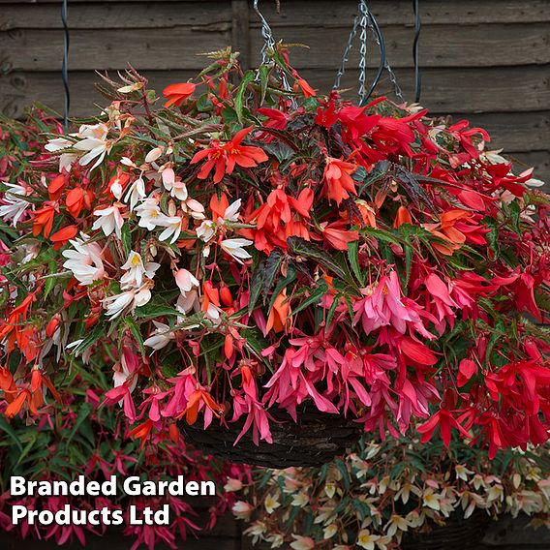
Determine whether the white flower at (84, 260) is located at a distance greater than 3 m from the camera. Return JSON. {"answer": false}
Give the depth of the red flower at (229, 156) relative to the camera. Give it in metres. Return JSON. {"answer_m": 1.87}
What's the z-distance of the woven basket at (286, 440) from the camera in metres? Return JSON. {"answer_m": 2.06}
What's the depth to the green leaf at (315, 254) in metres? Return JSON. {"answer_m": 1.85}
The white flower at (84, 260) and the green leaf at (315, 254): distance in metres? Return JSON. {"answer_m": 0.33}
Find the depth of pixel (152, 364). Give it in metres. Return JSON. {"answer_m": 1.93}
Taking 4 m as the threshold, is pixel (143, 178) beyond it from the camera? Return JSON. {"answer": false}
